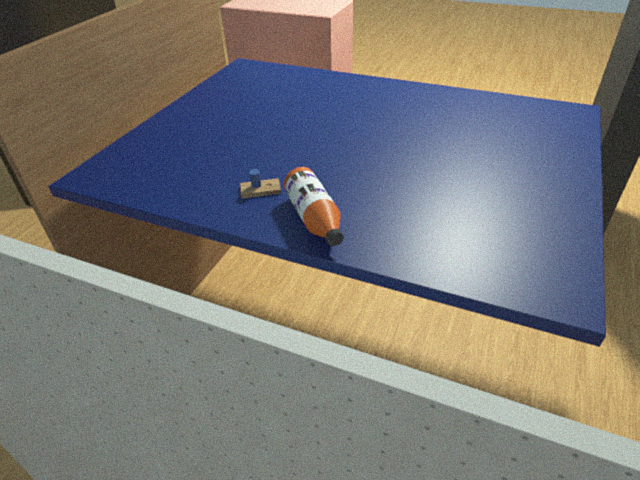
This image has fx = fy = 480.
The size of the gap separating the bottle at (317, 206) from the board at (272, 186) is 0.9 inches.
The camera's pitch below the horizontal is 40 degrees.
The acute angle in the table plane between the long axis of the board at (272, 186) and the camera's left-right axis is 10 degrees.
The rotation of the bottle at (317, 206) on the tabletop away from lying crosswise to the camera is 69 degrees.
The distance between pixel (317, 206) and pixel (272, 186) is 7.4 inches.
